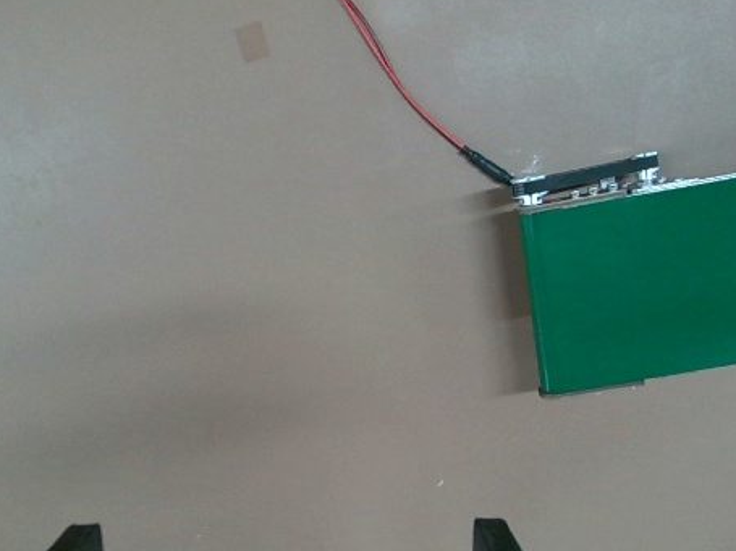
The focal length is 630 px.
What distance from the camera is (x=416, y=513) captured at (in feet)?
1.995

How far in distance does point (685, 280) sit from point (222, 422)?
419mm

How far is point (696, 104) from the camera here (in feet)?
1.779

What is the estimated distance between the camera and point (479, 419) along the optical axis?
0.591 m

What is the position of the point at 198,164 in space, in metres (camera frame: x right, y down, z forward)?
(-0.150, -0.098, 0.548)

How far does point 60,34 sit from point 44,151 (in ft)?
0.329

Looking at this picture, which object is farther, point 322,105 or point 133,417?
point 133,417

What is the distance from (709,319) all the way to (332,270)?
30.8cm

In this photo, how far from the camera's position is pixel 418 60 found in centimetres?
53.5

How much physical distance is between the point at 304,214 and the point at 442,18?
0.199 m

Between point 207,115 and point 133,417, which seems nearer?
point 207,115

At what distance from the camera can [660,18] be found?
1.739 feet

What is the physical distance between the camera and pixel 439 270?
56.6 centimetres

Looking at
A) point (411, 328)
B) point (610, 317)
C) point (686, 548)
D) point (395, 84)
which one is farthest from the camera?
point (686, 548)

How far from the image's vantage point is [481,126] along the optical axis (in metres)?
0.544

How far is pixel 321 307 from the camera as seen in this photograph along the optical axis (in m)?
0.572

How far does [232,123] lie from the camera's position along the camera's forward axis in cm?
54.3

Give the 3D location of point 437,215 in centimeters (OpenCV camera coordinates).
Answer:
(6.0, -5.2, 55.8)

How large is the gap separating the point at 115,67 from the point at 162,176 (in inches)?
3.95

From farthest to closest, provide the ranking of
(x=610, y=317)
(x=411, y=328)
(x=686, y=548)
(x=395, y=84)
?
(x=686, y=548) > (x=411, y=328) > (x=395, y=84) > (x=610, y=317)

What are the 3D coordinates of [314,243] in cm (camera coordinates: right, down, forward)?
(-4.8, -2.9, 56.2)

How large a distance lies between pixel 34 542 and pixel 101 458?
0.125 m

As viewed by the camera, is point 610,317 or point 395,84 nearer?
point 610,317
